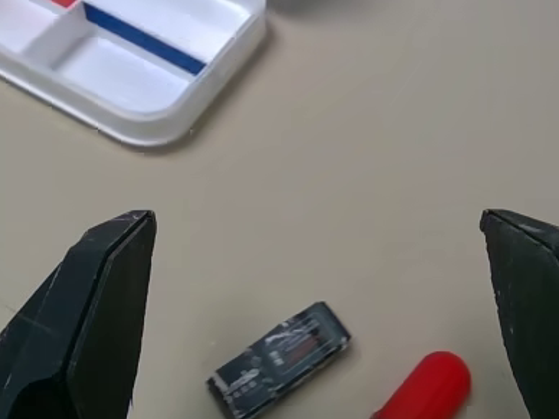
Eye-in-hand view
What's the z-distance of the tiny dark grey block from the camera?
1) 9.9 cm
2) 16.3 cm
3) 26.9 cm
2) 16.3 cm
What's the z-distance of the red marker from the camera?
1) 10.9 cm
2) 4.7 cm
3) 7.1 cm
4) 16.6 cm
4) 16.6 cm
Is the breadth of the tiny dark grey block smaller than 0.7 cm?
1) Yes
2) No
2) No
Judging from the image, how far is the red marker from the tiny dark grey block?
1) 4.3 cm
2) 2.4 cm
1) 4.3 cm
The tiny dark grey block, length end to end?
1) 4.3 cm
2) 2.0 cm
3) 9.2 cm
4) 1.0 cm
1) 4.3 cm
